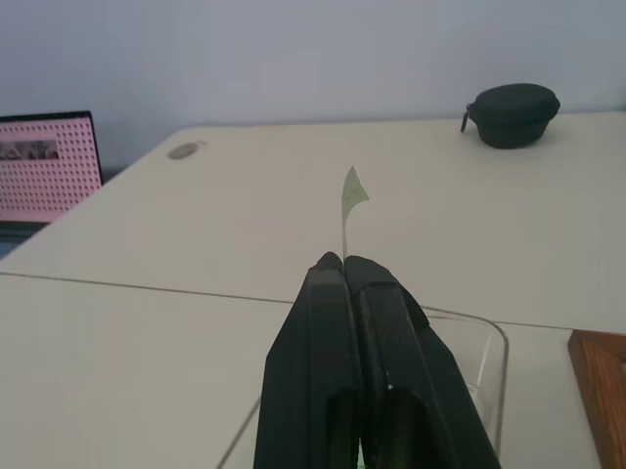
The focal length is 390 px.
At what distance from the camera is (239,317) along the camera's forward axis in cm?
27.9

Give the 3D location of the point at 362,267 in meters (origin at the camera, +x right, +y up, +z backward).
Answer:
(0.011, -0.007, -0.087)

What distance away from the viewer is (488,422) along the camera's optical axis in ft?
0.619

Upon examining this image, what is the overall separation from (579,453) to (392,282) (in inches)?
6.69

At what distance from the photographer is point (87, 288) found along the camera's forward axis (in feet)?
1.083

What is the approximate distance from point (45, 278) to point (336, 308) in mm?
378

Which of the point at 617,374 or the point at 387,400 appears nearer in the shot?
the point at 387,400

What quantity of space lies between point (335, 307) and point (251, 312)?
222mm

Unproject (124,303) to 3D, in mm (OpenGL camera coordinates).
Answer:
(-152, -53, -308)

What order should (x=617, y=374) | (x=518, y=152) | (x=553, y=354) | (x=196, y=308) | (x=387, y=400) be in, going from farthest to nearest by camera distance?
(x=518, y=152) → (x=196, y=308) → (x=553, y=354) → (x=617, y=374) → (x=387, y=400)

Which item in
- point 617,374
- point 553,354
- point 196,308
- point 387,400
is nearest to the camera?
point 387,400

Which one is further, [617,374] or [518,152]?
[518,152]

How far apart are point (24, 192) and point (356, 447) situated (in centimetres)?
83.5

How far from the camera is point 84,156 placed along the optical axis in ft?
2.093

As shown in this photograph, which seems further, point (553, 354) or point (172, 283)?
point (172, 283)

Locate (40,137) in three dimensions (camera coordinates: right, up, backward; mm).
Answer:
(-457, 169, -636)

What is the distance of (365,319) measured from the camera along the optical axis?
0.218ft

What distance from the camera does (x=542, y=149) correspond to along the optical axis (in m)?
0.424

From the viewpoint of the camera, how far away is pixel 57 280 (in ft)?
1.135

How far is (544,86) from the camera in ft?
1.546

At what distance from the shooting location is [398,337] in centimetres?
6.3
